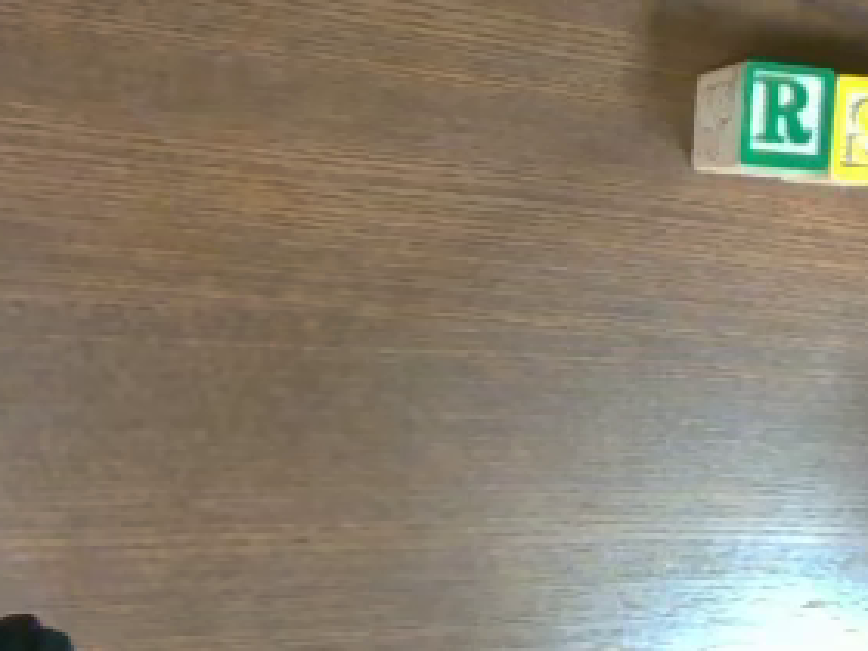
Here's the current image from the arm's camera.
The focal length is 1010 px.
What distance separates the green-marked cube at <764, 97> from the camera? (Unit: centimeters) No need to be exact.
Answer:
29 cm.
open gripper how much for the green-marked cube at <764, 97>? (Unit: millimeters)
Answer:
39 mm.
